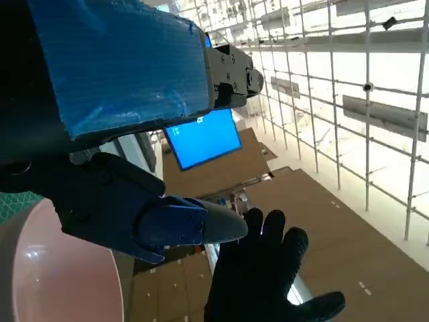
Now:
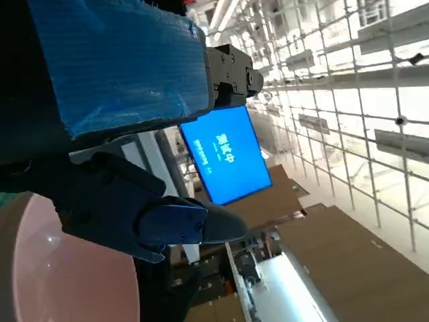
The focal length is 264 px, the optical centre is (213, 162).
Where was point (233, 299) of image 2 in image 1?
[201, 257]
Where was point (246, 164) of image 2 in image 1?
[215, 125]
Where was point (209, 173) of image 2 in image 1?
[177, 135]
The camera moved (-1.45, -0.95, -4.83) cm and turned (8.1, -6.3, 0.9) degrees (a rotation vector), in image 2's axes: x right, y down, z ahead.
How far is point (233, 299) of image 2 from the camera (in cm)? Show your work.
Same point in image 1: (201, 257)
Lens distortion: small
Corrected for the turn = (201, 257) rotated by (-8.1, 6.3, -0.9) degrees = (232, 302)
Shift in y = 302 - 299 = 3 px, too small to triangulate
Estimated depth ≈ 268.6 cm
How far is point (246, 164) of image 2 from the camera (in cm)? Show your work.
Same point in image 1: (215, 125)
Lens distortion: small
Corrected for the turn = (215, 125) rotated by (-8.1, 6.3, -0.9) degrees = (244, 162)
Shift in x = 244 - 246 = -2 px, too small to triangulate
Estimated depth ≈ 142.0 cm
